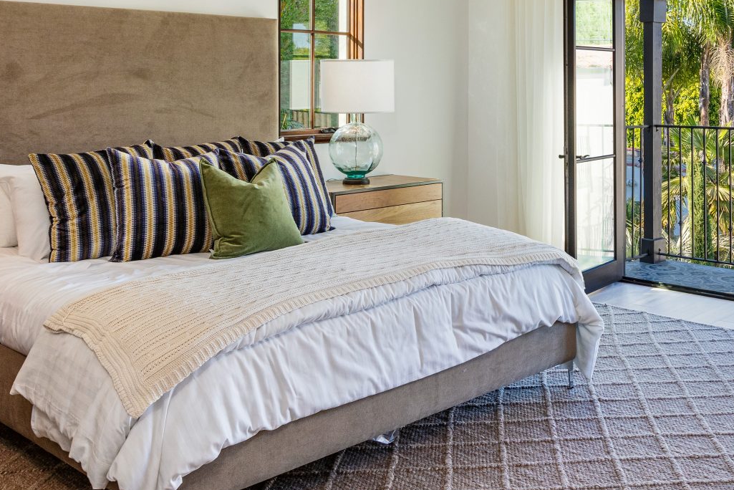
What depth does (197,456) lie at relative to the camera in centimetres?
252

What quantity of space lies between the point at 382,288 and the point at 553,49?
2956 millimetres

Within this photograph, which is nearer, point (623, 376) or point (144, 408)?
point (144, 408)

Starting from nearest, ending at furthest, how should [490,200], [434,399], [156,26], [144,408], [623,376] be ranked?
[144,408] → [434,399] → [623,376] → [156,26] → [490,200]

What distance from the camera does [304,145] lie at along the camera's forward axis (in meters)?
4.40

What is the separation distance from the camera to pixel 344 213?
4.81 m

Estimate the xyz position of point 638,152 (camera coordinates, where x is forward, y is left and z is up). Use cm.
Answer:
(578, -177, 60)

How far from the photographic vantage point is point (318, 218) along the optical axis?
407 cm

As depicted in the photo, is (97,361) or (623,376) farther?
(623,376)

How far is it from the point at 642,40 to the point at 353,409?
147 inches

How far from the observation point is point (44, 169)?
12.3 feet

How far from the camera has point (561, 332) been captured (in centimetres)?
353

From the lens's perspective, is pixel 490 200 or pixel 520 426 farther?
pixel 490 200

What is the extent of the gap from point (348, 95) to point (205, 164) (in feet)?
4.36

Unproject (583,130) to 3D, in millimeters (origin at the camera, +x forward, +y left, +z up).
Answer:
(5027, -1227, 643)

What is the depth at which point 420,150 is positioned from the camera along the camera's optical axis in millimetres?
5821

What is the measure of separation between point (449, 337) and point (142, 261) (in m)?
1.27

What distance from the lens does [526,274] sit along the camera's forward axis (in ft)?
11.0

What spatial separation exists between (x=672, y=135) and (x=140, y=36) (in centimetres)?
349

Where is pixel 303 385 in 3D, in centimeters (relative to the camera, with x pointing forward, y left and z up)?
(274, 16, -38)

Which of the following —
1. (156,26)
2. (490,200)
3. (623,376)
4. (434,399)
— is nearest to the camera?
(434,399)

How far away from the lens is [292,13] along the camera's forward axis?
206 inches

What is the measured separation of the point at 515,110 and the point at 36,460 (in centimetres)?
342
